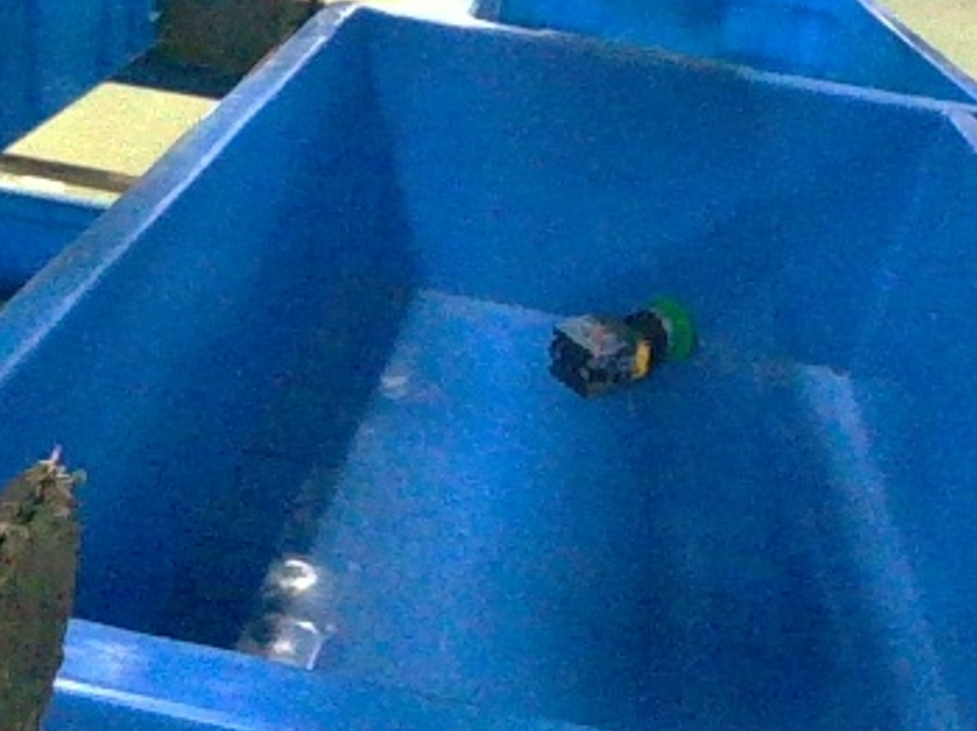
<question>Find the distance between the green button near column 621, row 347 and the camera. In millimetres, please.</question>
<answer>approximately 604 millimetres</answer>
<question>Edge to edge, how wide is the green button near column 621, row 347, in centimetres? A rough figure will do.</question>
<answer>approximately 4 centimetres</answer>
